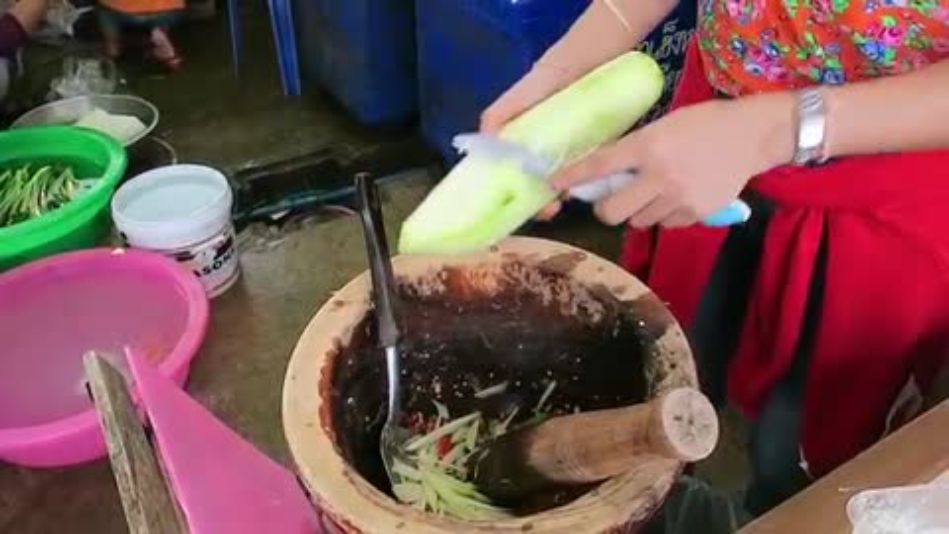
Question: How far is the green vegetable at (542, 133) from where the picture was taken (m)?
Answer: 1.22

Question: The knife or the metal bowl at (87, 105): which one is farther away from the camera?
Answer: metal bowl

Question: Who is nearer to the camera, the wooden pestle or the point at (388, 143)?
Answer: wooden pestle

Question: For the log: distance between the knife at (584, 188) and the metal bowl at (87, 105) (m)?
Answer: 1.53

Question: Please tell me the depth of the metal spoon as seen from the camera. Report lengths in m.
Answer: 1.25

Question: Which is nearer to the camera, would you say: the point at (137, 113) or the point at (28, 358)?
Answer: point at (28, 358)

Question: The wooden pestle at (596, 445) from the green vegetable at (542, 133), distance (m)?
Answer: 0.23

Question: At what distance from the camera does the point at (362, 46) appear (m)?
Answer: 2.49

